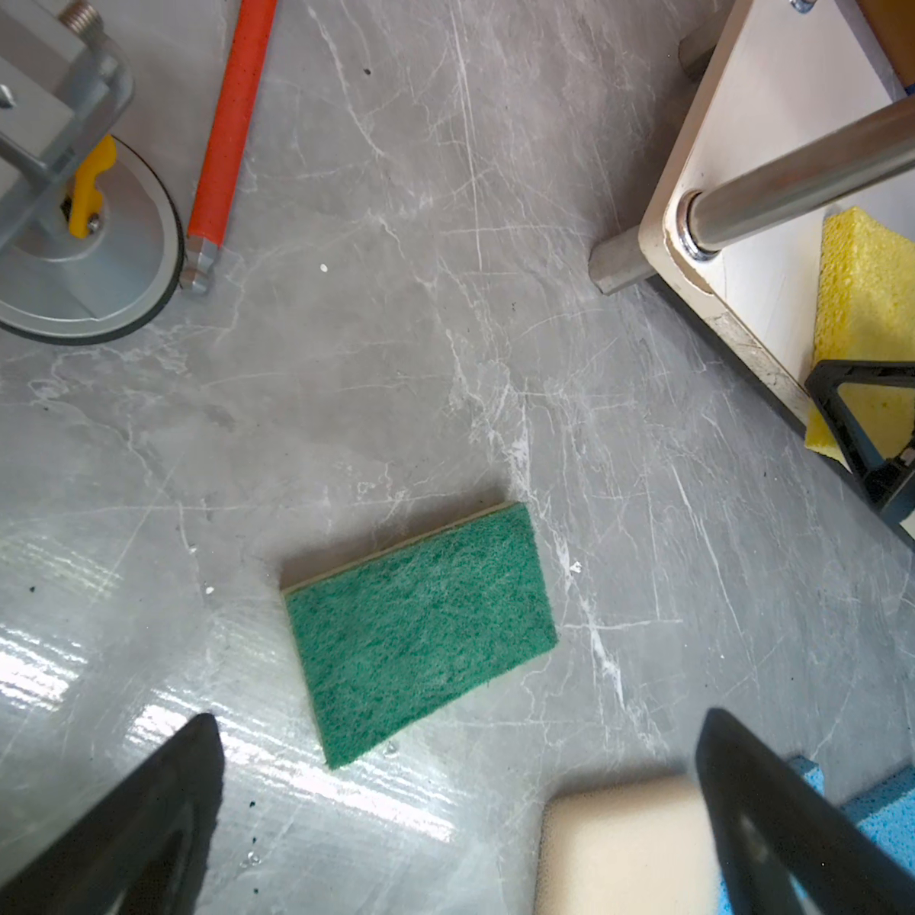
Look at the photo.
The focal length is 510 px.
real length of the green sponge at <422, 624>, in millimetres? approximately 111 millimetres
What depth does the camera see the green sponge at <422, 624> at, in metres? approximately 0.216 metres
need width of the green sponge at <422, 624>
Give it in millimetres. approximately 70 millimetres
